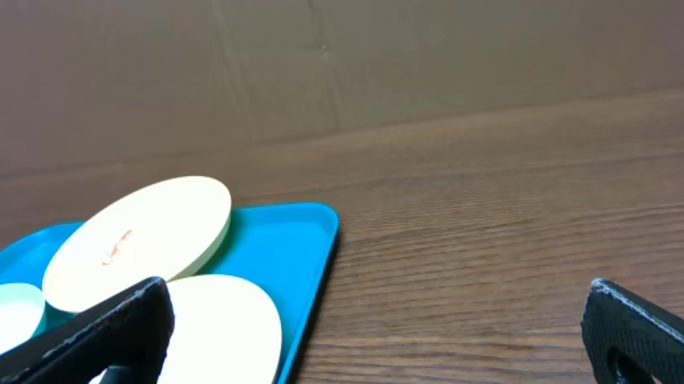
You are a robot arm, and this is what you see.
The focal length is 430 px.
- If the camera pans right, does the white plate near x=154, y=236 leave the frame earlier or later than whatever is at the centre right now?
= earlier
- Assuming x increases rightward, does the white plate near x=154, y=236 have a smaller x-coordinate than the image's centre pixel?
= yes
